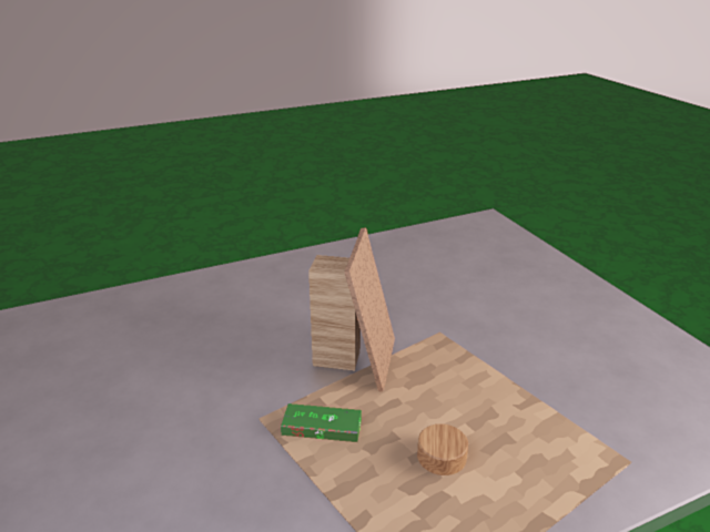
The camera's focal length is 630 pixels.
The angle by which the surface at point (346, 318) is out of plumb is 0 degrees.
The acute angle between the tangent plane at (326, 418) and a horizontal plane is 0 degrees.
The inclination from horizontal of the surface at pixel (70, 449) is 0 degrees.
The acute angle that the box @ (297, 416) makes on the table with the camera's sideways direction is 7 degrees.
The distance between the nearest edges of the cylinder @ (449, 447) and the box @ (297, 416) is 7 centimetres.
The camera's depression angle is 30 degrees.
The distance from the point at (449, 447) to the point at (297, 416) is 18 centimetres.
